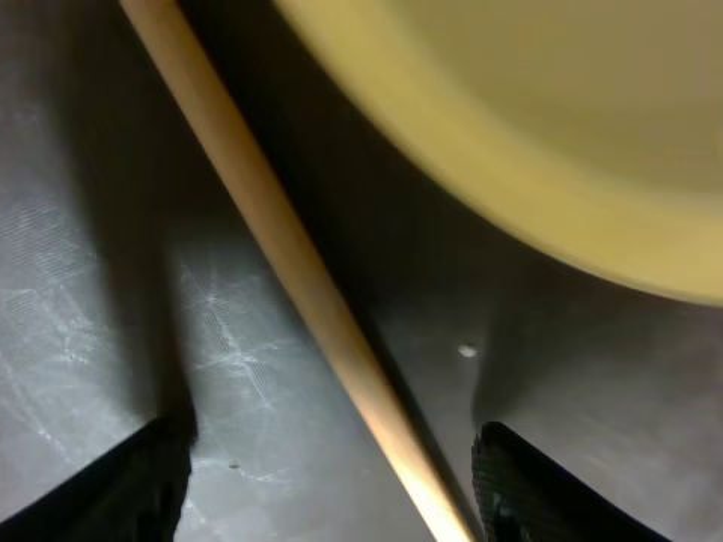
Question: in my own camera frame should I move up or down so I'm pointing straight at the yellow plate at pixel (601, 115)
Answer in a sentence.
Answer: Seen from the hand camera, aiming at the yellow plate calls for a shift up.

Question: Please say whether the yellow plate lies to the right of the robot's hand.
Answer: Yes.

